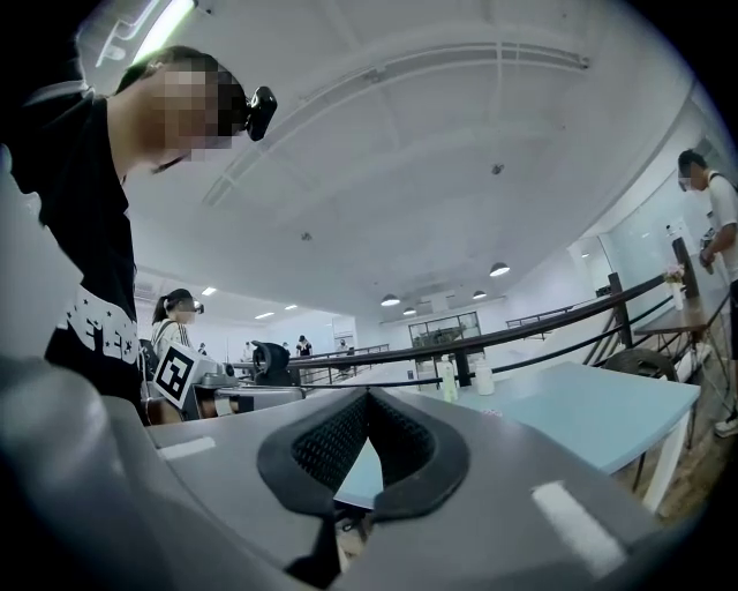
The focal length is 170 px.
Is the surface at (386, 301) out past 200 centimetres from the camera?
yes
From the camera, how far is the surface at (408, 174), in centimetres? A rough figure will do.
That's 260 centimetres.
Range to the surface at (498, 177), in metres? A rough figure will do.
Maybe 2.54 metres.
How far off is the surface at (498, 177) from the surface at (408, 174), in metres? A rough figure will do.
About 1.91 metres apart.
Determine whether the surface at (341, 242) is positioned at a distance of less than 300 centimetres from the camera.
no
